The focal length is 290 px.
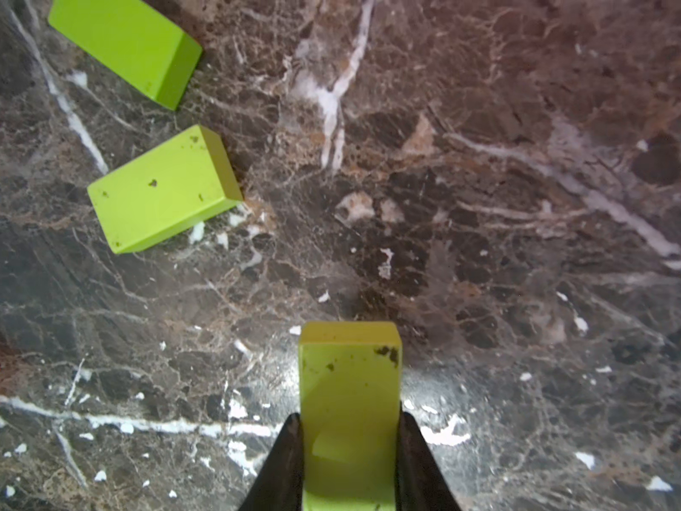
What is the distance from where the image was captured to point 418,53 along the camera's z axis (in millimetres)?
114

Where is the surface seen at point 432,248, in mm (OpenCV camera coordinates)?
(38, -3, 119)

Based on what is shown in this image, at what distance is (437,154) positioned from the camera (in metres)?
0.116

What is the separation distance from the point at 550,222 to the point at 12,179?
25.7 centimetres

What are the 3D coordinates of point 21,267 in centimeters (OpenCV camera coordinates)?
(-17.2, 0.6, 15.7)

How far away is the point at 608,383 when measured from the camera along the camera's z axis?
0.368 ft

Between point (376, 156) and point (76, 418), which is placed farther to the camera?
point (76, 418)

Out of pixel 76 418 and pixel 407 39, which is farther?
pixel 76 418

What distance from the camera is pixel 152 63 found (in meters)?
0.119

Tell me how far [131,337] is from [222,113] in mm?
115

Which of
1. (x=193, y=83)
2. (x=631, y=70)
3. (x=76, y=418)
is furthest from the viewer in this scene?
(x=76, y=418)

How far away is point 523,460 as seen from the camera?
12.0cm

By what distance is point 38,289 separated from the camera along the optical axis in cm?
15.6

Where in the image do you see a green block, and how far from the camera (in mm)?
(350, 367), 82 mm

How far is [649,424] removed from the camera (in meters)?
0.111

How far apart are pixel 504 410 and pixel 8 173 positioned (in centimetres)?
26.5

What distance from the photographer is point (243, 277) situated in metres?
0.134

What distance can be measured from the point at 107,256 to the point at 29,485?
0.148 m
